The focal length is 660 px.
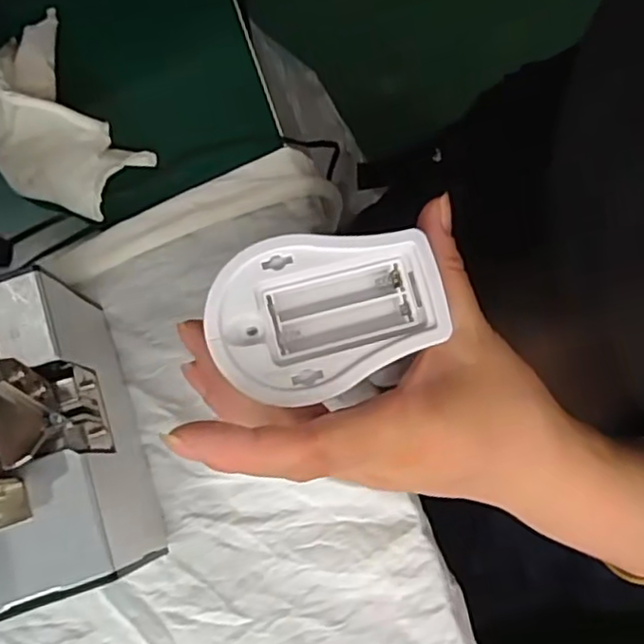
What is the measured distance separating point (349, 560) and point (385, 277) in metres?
0.14

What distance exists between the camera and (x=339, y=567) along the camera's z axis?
31.1 centimetres

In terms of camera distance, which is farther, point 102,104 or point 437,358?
point 102,104

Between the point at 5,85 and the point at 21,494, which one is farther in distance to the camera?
the point at 5,85

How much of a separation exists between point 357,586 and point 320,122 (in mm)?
645

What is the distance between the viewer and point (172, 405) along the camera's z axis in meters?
0.33

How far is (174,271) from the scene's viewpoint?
345 mm

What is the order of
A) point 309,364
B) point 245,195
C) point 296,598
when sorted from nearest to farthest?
point 309,364 < point 296,598 < point 245,195

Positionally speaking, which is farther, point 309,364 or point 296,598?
point 296,598

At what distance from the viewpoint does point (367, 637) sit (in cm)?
30.6

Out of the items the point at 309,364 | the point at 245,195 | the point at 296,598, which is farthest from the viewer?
the point at 245,195

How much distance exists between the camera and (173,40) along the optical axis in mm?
372

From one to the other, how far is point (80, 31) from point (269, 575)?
0.31 metres

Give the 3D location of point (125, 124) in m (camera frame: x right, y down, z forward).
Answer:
(-0.108, -0.109, 0.362)

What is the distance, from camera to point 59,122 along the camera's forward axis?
0.34 meters

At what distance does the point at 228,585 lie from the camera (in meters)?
0.31

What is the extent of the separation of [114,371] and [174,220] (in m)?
0.08

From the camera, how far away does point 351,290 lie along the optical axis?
0.26 meters

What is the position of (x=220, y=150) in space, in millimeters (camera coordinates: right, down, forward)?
(-55, -94, 356)

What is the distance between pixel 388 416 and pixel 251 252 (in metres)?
0.08

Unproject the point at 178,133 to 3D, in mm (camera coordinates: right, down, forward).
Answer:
(-79, -104, 361)

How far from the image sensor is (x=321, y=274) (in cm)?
25.0

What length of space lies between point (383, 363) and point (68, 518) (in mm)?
163
